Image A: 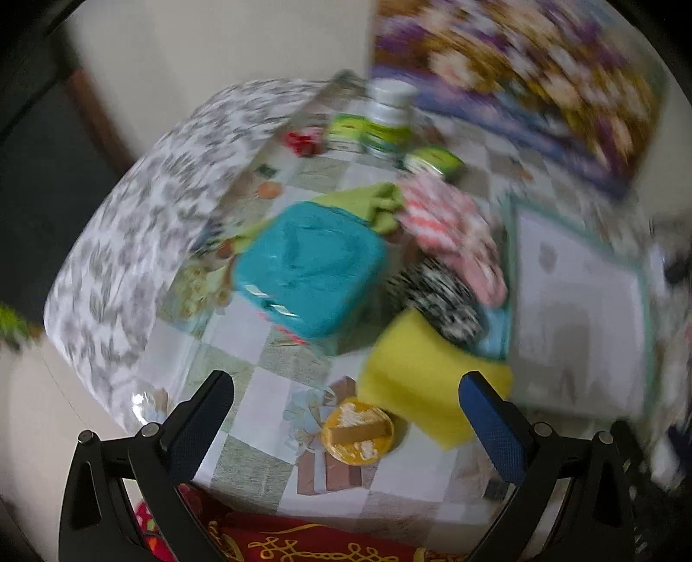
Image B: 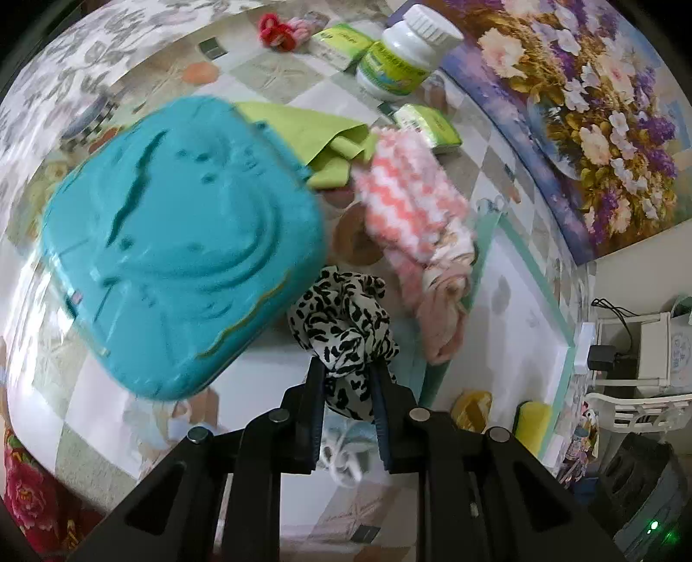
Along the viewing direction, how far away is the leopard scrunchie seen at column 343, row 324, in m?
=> 0.117m
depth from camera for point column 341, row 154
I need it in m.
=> 0.166m
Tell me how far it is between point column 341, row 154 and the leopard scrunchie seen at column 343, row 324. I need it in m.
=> 0.122m
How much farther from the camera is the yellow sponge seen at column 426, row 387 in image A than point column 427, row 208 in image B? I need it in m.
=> 0.034m
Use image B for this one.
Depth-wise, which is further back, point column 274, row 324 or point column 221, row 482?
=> point column 274, row 324
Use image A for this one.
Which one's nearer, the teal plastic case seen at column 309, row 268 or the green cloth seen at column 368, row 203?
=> the teal plastic case
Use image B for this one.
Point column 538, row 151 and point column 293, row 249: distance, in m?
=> 0.458m
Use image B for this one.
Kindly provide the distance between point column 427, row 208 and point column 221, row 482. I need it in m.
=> 0.152m
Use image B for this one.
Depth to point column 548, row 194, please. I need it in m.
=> 0.344m
